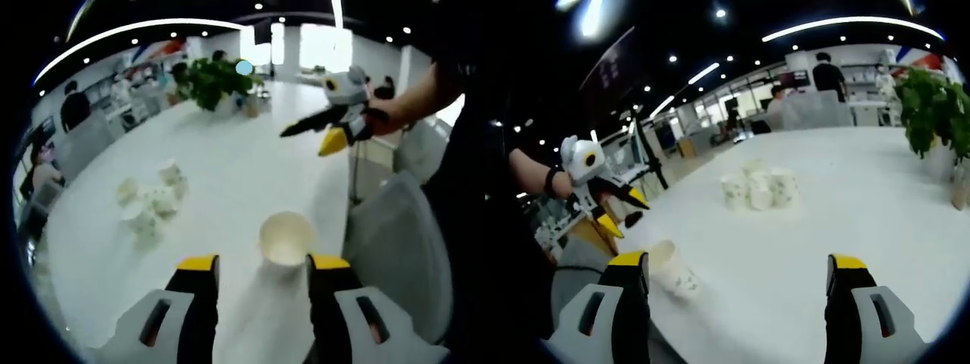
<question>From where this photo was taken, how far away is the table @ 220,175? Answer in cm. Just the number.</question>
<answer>40.2</answer>
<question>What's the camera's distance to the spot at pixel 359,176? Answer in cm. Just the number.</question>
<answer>90.8</answer>
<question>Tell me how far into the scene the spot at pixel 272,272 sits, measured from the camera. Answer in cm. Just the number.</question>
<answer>23.2</answer>
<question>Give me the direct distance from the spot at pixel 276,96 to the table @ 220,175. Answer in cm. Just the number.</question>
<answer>88.2</answer>
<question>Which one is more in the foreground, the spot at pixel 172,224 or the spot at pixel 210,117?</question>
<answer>spot at pixel 172,224</answer>
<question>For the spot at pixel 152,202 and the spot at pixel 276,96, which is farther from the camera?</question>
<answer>spot at pixel 276,96</answer>
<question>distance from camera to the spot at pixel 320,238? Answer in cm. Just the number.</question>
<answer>27.2</answer>
